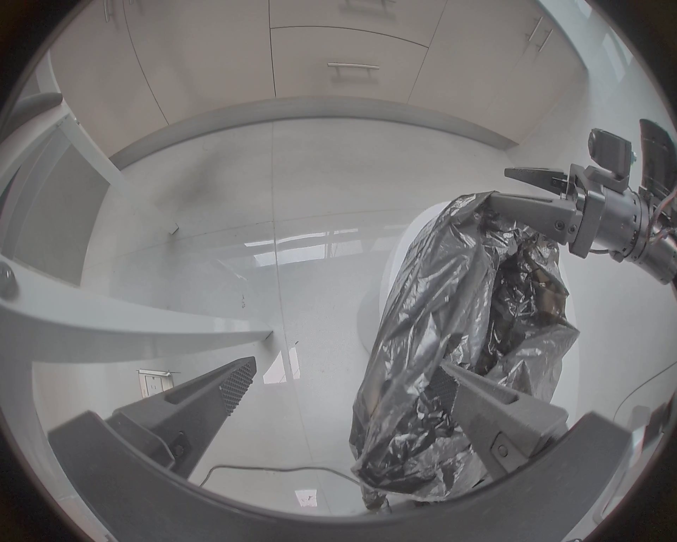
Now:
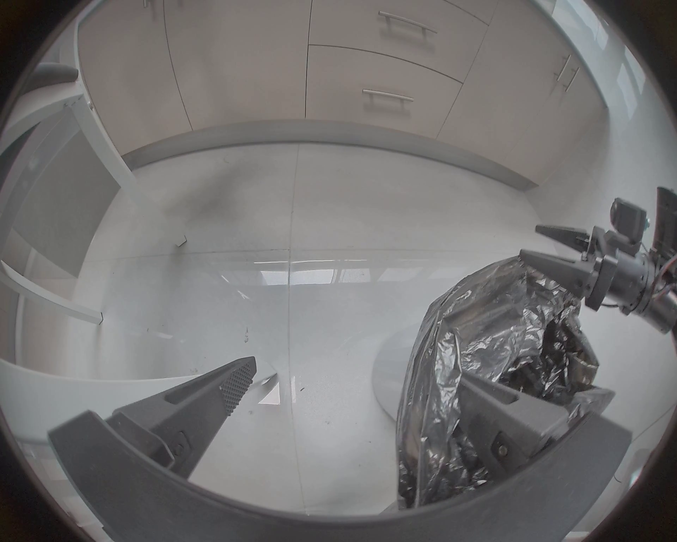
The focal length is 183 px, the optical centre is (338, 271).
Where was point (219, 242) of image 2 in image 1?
[209, 224]
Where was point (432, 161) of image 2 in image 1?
[407, 125]
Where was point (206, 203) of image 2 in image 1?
[191, 191]
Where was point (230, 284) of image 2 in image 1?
[223, 259]
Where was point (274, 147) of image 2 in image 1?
[249, 129]
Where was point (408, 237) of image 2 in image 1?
[383, 199]
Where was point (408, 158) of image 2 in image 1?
[383, 124]
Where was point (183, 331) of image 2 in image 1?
[187, 308]
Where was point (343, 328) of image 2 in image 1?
[328, 285]
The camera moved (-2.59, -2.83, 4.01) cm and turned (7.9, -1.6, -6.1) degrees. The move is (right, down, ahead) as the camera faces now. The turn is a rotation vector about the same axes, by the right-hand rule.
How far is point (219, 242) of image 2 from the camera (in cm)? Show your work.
Match in image 1: (209, 224)
Lens distortion: too large to triangulate
Estimated depth: about 38.0 cm
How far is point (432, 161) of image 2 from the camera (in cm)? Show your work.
Match in image 1: (407, 125)
Lens distortion: too large to triangulate
Estimated depth: about 64.8 cm
